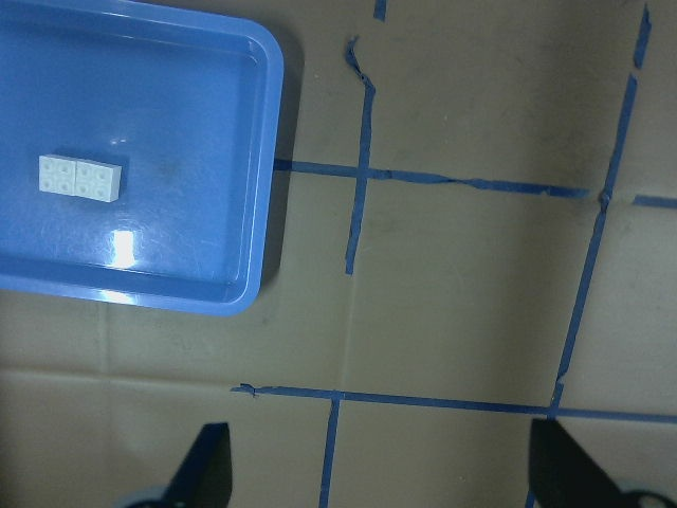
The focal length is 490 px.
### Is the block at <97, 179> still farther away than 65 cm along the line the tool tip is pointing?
No.

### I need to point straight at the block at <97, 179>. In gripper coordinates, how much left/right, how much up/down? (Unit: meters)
0.233 to the left, then 0.099 up

